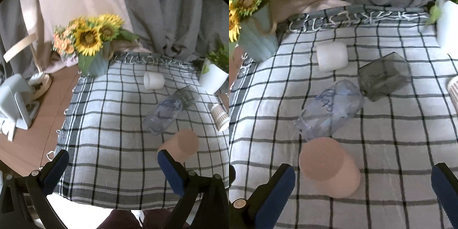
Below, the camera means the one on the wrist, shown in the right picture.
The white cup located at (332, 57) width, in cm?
About 6.7 cm, judging by the image.
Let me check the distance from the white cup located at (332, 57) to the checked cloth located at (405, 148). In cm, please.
I get 24.0 cm.
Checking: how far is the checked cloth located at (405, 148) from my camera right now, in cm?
Roughly 31.4 cm.
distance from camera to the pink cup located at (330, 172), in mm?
Roughly 197 mm.
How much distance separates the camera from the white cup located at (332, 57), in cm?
I'd say 38.0 cm.
